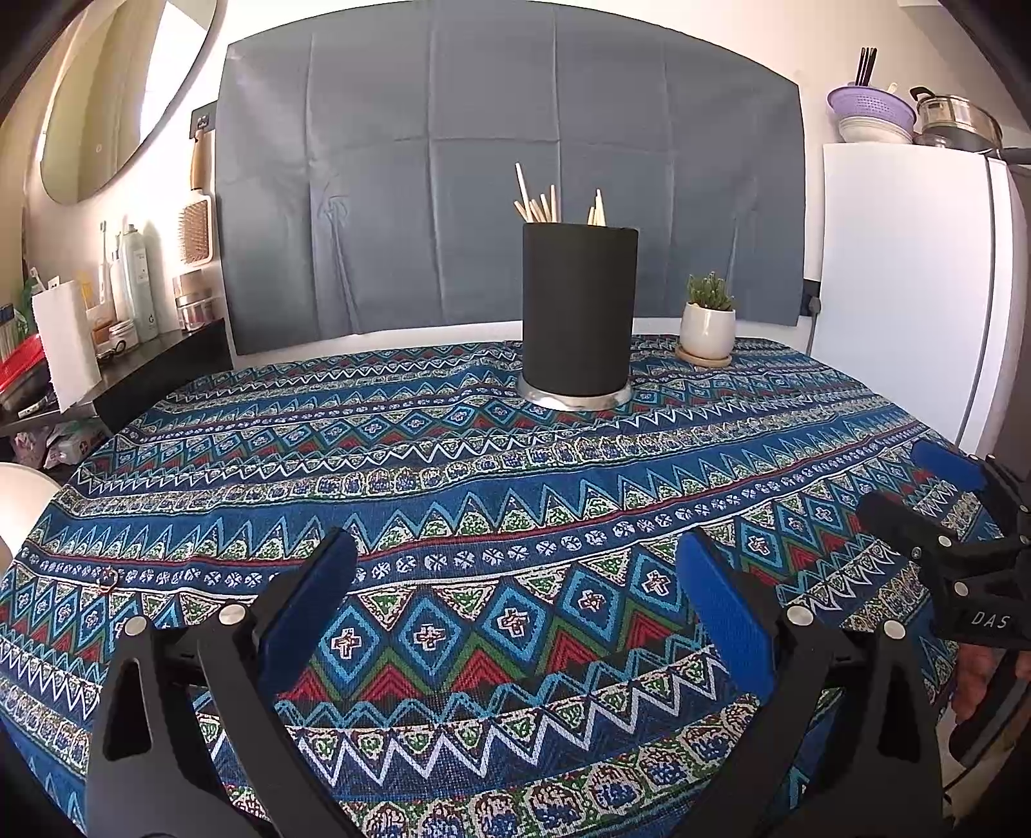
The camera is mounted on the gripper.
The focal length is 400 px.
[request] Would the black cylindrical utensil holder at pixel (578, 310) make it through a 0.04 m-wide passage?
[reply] No
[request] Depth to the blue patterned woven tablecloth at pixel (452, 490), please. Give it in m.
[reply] Approximately 0.245 m
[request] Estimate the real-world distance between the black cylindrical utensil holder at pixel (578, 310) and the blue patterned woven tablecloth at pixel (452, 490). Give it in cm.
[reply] Approximately 18.2 cm
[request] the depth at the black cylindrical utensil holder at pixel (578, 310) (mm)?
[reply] Approximately 322 mm
